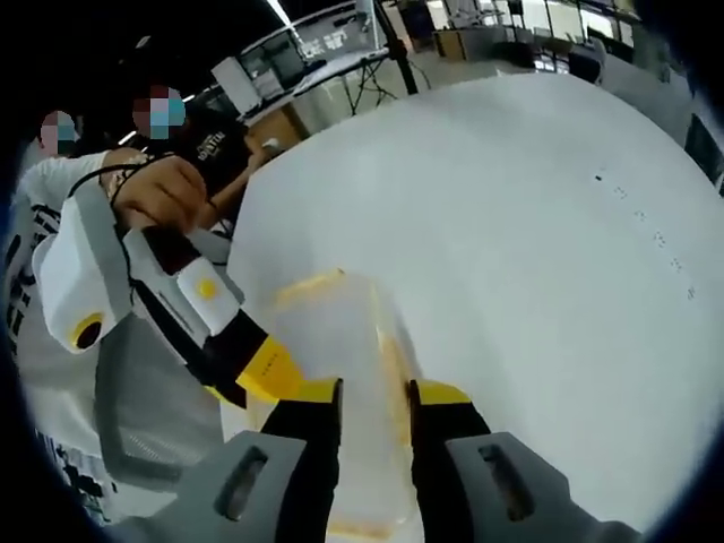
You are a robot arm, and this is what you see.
What's the z-distance of the spot at pixel (394,395) from the camera (cm)?

About 17.8 centimetres

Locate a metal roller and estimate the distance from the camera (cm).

Not in this picture

Where in the image do you see any container, and how far from the camera (in cm)?

(339,328), 22.8 centimetres

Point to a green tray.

No green tray in this image

